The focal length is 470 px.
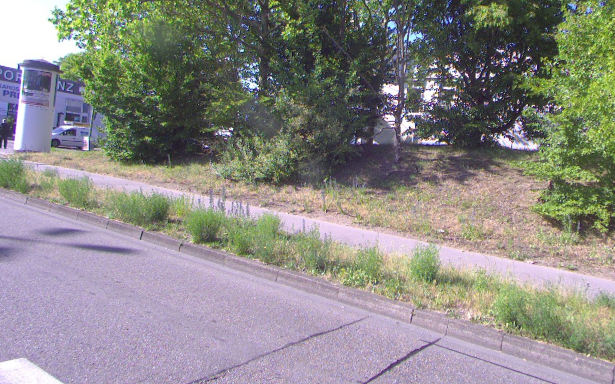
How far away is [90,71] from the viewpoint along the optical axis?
57.6 feet

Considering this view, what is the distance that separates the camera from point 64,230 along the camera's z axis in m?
8.42

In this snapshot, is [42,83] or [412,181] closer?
[412,181]

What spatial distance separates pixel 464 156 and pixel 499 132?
2.79 m

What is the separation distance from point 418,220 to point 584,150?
3741 millimetres

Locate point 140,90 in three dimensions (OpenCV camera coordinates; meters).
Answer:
(-5.73, -3.41, 17.09)

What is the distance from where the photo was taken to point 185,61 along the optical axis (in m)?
16.8

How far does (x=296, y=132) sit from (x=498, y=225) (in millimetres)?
6602

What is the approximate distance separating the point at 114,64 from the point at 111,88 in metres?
1.00

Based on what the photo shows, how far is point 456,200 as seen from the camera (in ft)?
37.7

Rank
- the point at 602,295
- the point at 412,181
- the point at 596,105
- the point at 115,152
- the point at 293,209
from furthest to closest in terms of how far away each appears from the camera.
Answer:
1. the point at 115,152
2. the point at 412,181
3. the point at 293,209
4. the point at 596,105
5. the point at 602,295

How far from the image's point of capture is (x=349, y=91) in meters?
15.8

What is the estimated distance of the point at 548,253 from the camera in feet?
27.8

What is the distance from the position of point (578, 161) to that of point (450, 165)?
3782 millimetres

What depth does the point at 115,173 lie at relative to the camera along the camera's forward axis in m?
16.8

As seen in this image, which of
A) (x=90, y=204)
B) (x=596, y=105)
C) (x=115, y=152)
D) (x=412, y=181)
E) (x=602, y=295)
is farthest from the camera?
(x=115, y=152)

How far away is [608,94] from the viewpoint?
328 inches

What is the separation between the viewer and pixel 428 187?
488 inches

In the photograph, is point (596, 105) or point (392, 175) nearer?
point (596, 105)

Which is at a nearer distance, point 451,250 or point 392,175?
point 451,250

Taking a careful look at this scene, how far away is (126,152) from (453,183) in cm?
1254

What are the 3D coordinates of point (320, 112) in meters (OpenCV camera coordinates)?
(0.42, -2.42, 14.77)

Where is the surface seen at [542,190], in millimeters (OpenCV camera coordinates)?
(5434, -19, 10311)
